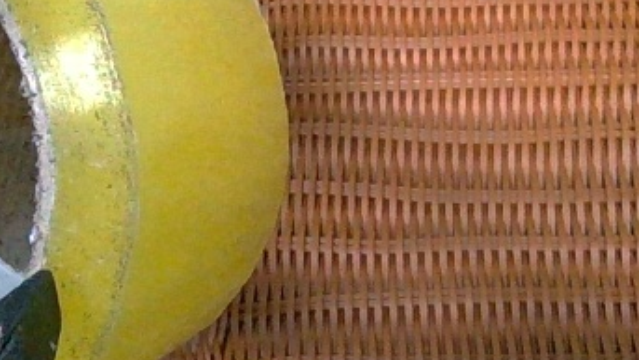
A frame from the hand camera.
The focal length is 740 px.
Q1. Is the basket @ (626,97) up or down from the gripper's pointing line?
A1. Down.

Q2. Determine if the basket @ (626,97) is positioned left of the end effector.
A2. No.

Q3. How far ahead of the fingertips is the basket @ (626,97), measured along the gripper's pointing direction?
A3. 169 mm.

